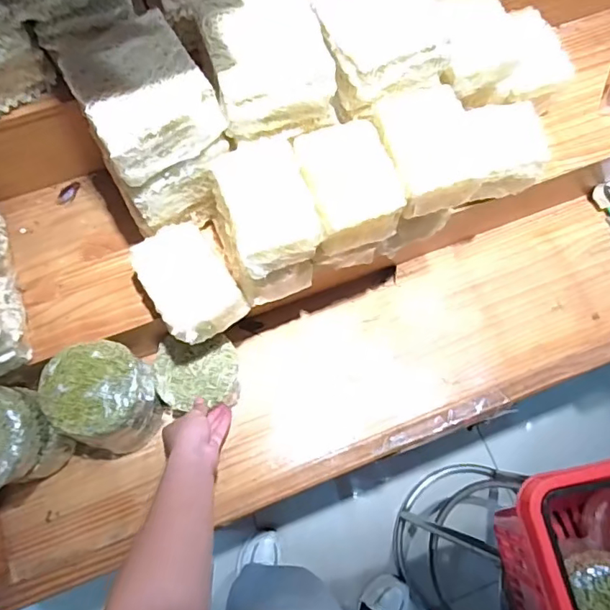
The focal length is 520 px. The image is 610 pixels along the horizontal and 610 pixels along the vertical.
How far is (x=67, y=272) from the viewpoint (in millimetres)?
653

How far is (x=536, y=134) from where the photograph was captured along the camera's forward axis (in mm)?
644

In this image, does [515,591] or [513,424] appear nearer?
[515,591]

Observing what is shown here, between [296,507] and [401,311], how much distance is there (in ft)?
2.350

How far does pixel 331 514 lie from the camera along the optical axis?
4.215ft

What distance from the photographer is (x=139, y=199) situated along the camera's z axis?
54.6 centimetres

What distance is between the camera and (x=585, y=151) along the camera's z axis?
737mm

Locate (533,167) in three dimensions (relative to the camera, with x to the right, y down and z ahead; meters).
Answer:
(0.284, -0.171, 0.652)

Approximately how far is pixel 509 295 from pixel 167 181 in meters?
0.543

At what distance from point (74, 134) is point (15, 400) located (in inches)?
12.77

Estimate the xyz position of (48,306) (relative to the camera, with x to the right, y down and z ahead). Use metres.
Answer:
(-0.319, 0.002, 0.642)

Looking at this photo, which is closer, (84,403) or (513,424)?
(84,403)

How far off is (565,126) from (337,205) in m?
0.428

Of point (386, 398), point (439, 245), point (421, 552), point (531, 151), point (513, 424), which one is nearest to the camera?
point (531, 151)

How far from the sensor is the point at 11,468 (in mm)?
561

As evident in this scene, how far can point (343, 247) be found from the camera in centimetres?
57.4

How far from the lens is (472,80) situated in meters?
0.602

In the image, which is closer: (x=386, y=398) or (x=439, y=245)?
(x=386, y=398)

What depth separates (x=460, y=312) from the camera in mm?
797

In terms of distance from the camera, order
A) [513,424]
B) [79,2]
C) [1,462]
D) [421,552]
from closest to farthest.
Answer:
[79,2] < [1,462] < [421,552] < [513,424]

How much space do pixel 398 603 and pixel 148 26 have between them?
122.1cm

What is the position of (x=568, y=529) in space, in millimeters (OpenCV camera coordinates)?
(358, 306, 704)

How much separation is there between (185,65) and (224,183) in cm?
11.2
